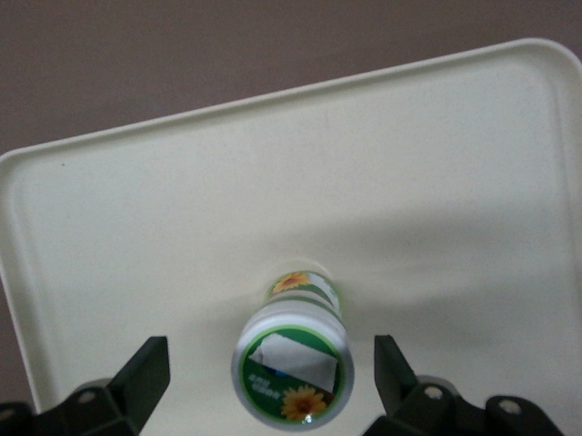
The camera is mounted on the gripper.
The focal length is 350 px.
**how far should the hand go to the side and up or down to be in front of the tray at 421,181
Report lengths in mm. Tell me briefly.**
Slide 89 millimetres to the right and 68 millimetres up.

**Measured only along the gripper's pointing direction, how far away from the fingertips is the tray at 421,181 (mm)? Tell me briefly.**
That'd be 76 millimetres.

